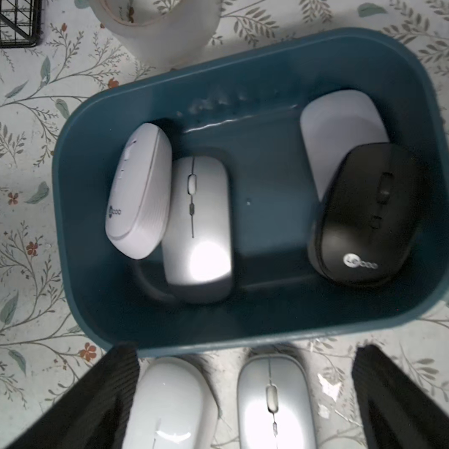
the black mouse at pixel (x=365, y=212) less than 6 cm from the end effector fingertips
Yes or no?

no

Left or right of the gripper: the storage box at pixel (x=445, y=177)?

right

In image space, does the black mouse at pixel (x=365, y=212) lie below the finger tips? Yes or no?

no

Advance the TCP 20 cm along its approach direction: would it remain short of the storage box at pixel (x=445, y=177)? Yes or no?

no

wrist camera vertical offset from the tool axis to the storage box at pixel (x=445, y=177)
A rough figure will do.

up by 3 cm

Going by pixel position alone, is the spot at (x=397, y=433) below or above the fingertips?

below

